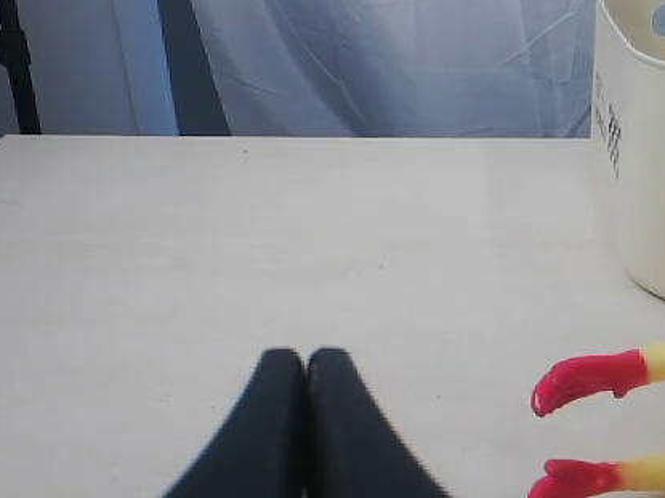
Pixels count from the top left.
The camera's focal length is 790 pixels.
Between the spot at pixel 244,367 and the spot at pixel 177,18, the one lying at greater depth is the spot at pixel 177,18.
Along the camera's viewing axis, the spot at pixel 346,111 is 95.9 centimeters out.
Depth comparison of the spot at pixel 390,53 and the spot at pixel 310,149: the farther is the spot at pixel 390,53.
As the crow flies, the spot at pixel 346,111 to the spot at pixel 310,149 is 28.8 centimeters.
